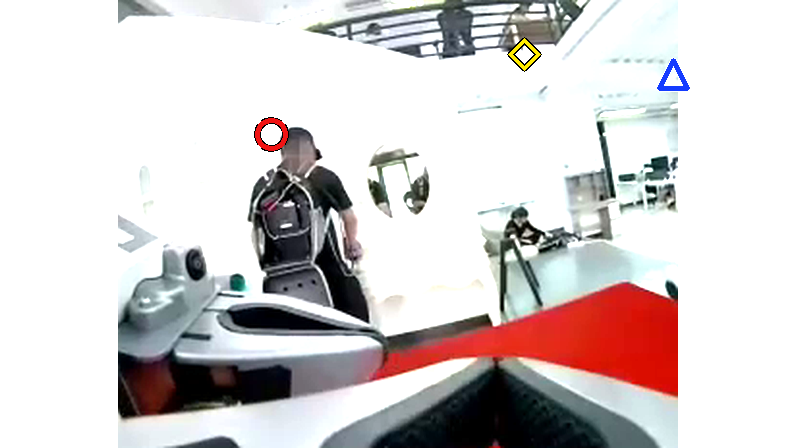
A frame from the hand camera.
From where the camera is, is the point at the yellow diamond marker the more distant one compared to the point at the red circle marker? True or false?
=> True
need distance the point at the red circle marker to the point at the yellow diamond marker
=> Somewhere around 3.13 m.
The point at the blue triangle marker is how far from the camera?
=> 3.07 m, roughly.
